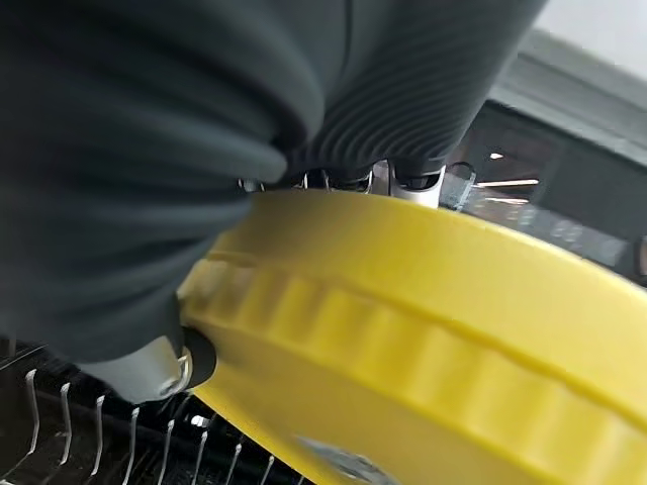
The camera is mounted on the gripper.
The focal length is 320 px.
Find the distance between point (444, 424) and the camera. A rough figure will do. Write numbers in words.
seven centimetres
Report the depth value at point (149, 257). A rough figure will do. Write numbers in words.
six centimetres
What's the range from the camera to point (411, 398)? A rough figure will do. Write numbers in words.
seven centimetres
